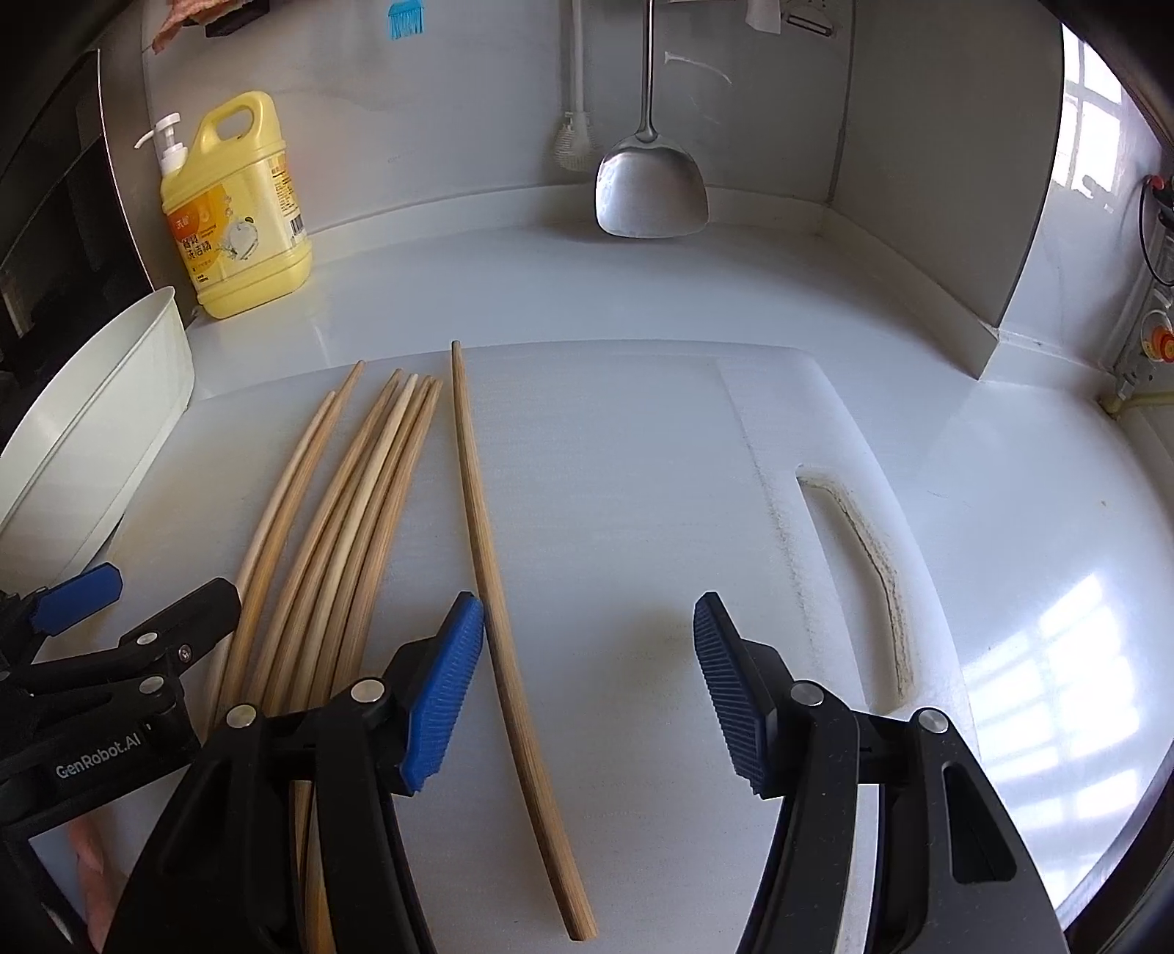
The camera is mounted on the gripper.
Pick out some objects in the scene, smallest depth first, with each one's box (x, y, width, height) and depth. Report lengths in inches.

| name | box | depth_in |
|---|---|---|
| wooden chopstick | [452, 341, 146, 600] | 3.2 |
| wooden chopstick | [244, 369, 159, 336] | 4.5 |
| white cutting board | [68, 342, 905, 612] | 6.3 |
| metal spatula | [595, 0, 114, 238] | 11.8 |
| white brush | [553, 0, 42, 172] | 12.6 |

